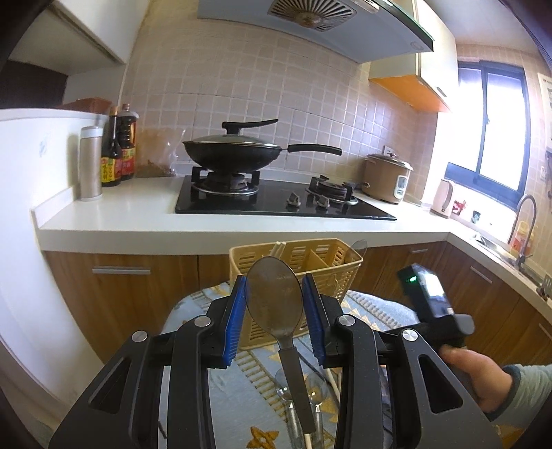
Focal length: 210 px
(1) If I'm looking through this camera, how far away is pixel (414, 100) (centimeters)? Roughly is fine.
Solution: 97 centimeters
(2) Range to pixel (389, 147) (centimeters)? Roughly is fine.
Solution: 117 centimeters
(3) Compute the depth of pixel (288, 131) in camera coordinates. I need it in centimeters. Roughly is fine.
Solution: 94 centimeters
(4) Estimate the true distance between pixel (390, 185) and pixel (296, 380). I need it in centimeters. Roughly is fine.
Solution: 109 centimeters
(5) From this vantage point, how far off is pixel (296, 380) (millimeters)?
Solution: 109 millimeters
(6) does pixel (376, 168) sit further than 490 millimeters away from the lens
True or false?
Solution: true
